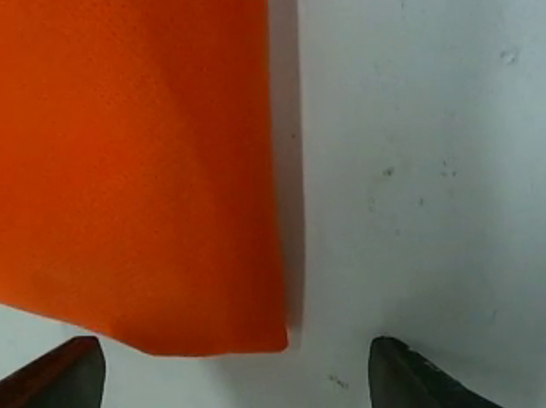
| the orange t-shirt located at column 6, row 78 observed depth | 0.151m |
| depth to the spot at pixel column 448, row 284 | 0.135m |
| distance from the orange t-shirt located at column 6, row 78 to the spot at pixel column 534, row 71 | 0.107m |
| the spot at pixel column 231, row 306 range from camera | 0.148m |
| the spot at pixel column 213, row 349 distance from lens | 0.152m |
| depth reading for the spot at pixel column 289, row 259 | 0.150m |
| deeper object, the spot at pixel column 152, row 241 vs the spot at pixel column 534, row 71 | the spot at pixel column 152, row 241 |
